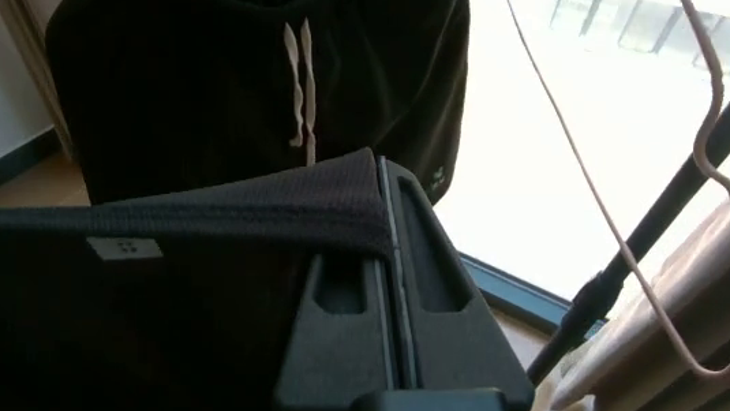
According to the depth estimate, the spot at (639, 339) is 0.96 metres from the camera.
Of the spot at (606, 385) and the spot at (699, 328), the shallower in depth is the spot at (699, 328).
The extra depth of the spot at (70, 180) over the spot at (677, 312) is 0.82 metres.
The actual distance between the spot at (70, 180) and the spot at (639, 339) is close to 1.93 metres.
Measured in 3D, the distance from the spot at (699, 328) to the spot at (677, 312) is 0.06 metres.
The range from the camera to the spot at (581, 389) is 1.13 metres.
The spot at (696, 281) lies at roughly 0.80 metres from the camera.
